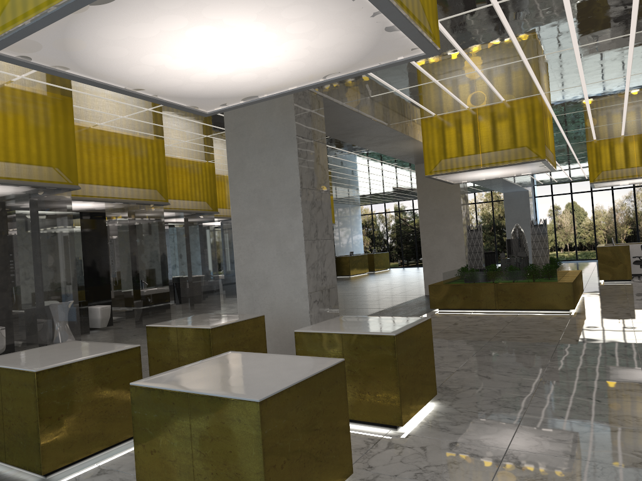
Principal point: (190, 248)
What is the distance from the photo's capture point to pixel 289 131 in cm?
1024

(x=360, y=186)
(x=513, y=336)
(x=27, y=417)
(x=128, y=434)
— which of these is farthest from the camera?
(x=360, y=186)

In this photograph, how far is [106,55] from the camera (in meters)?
5.07

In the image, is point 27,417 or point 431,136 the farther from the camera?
point 431,136

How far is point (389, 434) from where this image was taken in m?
6.13

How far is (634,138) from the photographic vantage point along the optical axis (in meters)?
21.5

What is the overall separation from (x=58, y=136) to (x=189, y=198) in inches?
355

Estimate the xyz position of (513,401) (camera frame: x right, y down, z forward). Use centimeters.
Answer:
(424, 202, 705)

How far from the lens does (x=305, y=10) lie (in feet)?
14.4

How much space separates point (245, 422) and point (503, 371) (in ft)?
22.1

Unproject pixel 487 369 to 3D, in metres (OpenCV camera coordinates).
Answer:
(4.91, 2.00, 8.88)

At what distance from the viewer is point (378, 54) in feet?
18.2

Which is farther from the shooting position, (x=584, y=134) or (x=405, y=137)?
(x=584, y=134)

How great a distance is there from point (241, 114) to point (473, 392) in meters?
6.52

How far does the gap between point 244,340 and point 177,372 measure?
12.2 feet

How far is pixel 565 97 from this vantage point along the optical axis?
14.8 m

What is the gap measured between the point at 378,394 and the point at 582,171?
36357 millimetres

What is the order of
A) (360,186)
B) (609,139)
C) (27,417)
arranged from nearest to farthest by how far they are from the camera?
(27,417) → (609,139) → (360,186)

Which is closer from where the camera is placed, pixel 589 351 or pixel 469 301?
pixel 589 351

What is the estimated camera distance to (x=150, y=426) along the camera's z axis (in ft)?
14.5

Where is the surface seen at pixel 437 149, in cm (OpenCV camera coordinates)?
(737, -296, 1594)

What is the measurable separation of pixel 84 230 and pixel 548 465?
14.8 metres

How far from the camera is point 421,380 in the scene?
22.2 ft
